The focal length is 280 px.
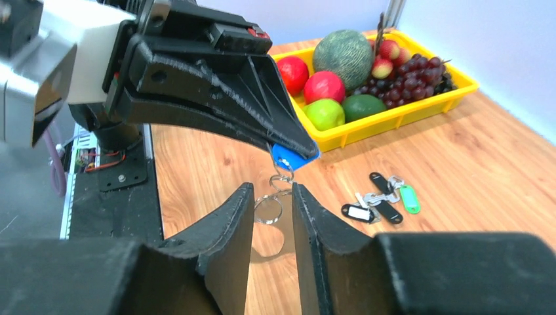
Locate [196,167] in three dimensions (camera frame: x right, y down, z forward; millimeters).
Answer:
(-132, 19, 471)

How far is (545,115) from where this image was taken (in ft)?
1.80

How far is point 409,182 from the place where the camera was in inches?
18.12

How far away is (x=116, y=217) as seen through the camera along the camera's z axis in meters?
0.40

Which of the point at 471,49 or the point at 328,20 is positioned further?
the point at 328,20

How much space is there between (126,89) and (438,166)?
49.5cm

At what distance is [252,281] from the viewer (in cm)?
35.4

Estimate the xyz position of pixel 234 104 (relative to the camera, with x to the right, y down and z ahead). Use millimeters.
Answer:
(-25, -31, 169)

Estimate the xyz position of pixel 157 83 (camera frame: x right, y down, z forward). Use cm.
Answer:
(-6.2, -3.8, 14.6)

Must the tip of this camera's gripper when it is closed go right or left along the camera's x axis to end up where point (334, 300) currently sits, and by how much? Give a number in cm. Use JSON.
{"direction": "right", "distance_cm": 1.8}

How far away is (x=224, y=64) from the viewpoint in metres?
0.18

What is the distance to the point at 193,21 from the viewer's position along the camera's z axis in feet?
0.53

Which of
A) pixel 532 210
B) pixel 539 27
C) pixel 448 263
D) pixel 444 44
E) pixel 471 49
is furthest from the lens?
pixel 444 44

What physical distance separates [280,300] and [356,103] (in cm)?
34.0

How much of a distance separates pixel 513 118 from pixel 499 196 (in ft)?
0.76

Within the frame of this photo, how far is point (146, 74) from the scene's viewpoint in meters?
0.14

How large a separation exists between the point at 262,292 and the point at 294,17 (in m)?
0.67

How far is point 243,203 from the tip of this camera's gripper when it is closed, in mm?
40

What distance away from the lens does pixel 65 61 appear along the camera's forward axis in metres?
0.13

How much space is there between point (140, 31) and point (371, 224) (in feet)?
1.23

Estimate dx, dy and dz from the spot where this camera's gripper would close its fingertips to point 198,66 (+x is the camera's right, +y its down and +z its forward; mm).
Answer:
(-38, -69, 13)

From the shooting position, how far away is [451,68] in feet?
1.90

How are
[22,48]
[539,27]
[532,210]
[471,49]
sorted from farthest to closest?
[471,49] > [539,27] > [532,210] > [22,48]

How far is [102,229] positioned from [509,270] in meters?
0.45

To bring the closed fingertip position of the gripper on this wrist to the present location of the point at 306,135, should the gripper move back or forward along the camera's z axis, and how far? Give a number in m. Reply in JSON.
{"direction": "forward", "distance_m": 0.055}

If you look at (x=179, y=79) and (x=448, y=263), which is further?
(x=179, y=79)

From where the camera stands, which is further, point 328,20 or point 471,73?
point 328,20
